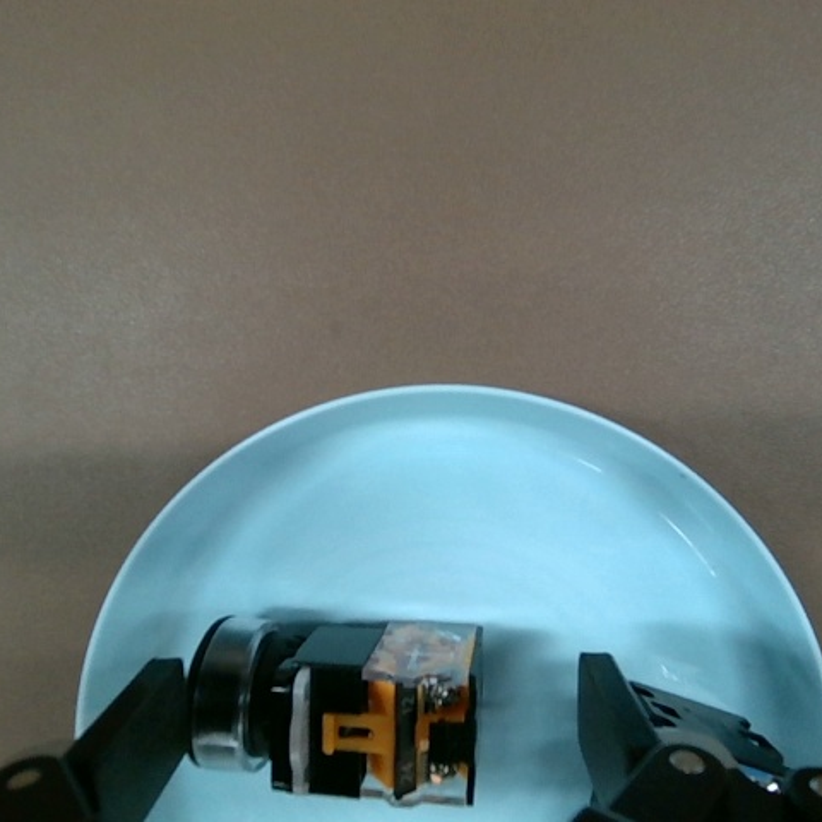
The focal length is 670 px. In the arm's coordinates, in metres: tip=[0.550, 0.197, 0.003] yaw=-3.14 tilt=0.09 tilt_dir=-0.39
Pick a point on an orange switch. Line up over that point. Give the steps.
Orange switch: pixel (372, 714)
Where the gripper would land: (386, 669)
Error right in the image ≈ 0.000 m
Error up in the image ≈ 0.000 m
Image right, in the arm's axes = (cos(yaw), sin(yaw)) = (cos(-3.14), sin(-3.14)) = (-1.000, -0.002)
Image up, in the arm's axes = (-sin(yaw), cos(yaw)) = (0.002, -1.000)
Move = error right · image right + error up · image up = 0.000 · (-1.000, -0.002) + 0.000 · (0.002, -1.000) = (0.000, 0.000) m
Goal = tip + move = (0.550, 0.197) + (0.000, 0.000) = (0.550, 0.197) m
Length of the move = √(0.000² + 0.000²) = 0.000 m
Lined up to begin with (within 0.02 m)? 0.000 < 0.02, so yes
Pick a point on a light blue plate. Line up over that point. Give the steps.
Light blue plate: pixel (458, 497)
Where the gripper would land: (386, 669)
Error right in the image ≈ 0.017 m
Error up in the image ≈ 0.041 m
Image right, in the arm's axes = (cos(yaw), sin(yaw)) = (cos(-3.14), sin(-3.14)) = (-1.000, -0.002)
Image up, in the arm's axes = (-sin(yaw), cos(yaw)) = (0.002, -1.000)
Move = error right · image right + error up · image up = 0.017 · (-1.000, -0.002) + 0.041 · (0.002, -1.000) = (-0.017, -0.041) m
Goal = tip + move = (0.550, 0.197) + (-0.017, -0.041) = (0.533, 0.156) m
Length of the move = √((-0.017)² + (-0.041)²) = 0.044 m
Lined up to begin with (within 0.02 m)? 0.044 ≥ 0.02, so no
